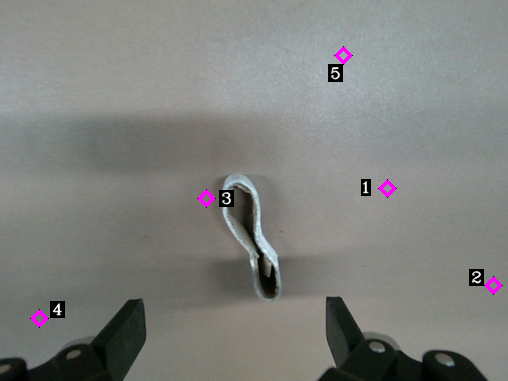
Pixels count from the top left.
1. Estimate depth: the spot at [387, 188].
178 mm
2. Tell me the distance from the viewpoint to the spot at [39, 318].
188 mm
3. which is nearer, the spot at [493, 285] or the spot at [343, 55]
the spot at [343, 55]
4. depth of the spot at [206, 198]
174 mm
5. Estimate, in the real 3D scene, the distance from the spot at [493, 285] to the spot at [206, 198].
193 mm
